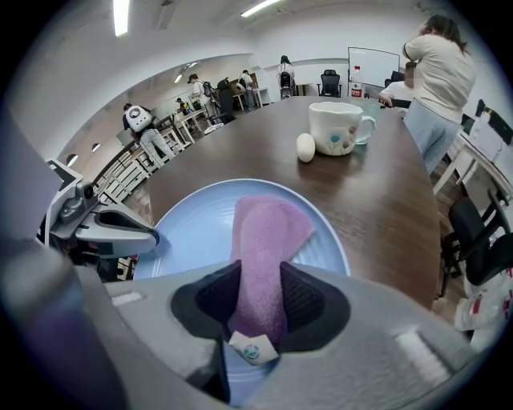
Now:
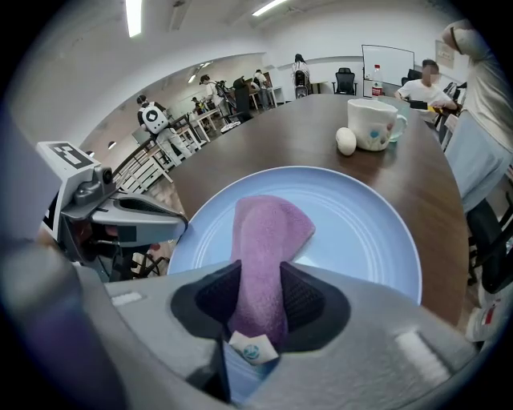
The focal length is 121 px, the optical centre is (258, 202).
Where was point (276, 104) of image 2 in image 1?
[262, 105]
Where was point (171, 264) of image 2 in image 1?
[138, 270]
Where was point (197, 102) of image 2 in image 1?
[182, 103]
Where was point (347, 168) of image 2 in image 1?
[303, 177]
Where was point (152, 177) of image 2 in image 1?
[136, 180]
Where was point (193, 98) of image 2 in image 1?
[178, 99]
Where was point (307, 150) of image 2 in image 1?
[268, 158]
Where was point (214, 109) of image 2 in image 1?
[200, 109]
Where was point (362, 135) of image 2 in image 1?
[322, 140]
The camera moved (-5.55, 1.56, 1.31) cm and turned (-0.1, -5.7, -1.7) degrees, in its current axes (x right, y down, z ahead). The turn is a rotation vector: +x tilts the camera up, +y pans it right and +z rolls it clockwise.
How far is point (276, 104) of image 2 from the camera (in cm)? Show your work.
Same point in image 1: (262, 105)
Lens distortion: too large to triangulate
Depth ≈ 394.7 cm
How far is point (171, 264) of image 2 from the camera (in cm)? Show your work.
Same point in image 1: (138, 270)
Lens distortion: too large to triangulate
Depth ≈ 11.7 cm
